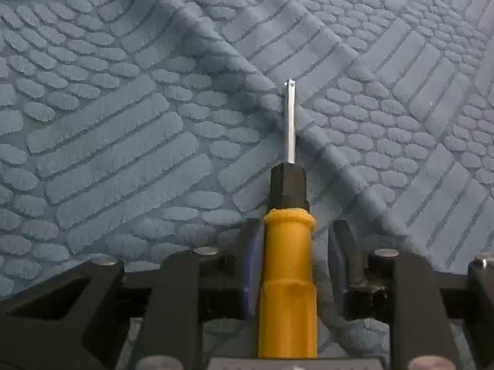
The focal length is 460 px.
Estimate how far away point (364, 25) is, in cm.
27.4
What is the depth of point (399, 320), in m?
0.073
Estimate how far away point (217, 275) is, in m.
0.097
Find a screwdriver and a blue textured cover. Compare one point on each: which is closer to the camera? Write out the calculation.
Screwdriver: pixel (289, 300), depth ≈ 12.2 cm
Blue textured cover: pixel (52, 47), depth ≈ 18.6 cm
Depths: 12.2 < 18.6
Answer: screwdriver
